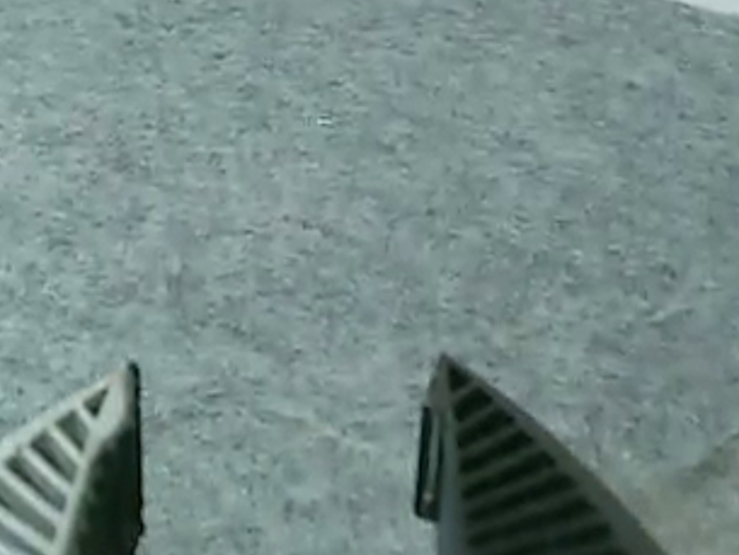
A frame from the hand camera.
Input: Estimate the distance between the camera and the point at (619, 309). Tell me briefly.
Output: Its depth is about 328 mm.
Input: Estimate the distance between the camera and the point at (398, 316). Tell me briefly.
Output: Its depth is about 310 mm.
Input: Estimate the distance between the camera and the point at (158, 316). Tell me briefly.
Output: Its depth is about 294 mm.
